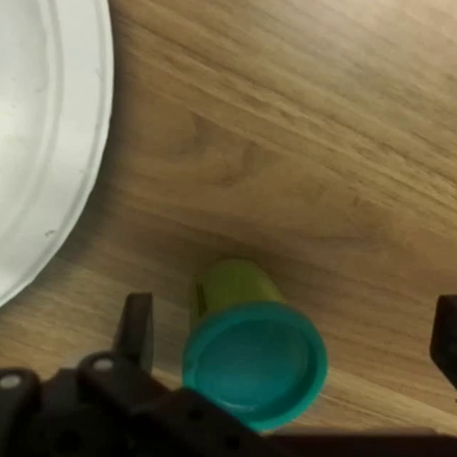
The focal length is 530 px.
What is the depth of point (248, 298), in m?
0.181
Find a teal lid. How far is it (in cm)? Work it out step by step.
Pixel: (255, 354)
Edge pixels: (200, 322), (316, 395)
Size in the image = √((316 - 200)² + (395 - 322)²) = 137 px
Real size ≈ 4.9 cm
Depth = focal length · real size / size in the image = 530 · 4.9 / 137 = 19.0 cm
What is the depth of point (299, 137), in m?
0.205
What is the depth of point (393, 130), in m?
0.207
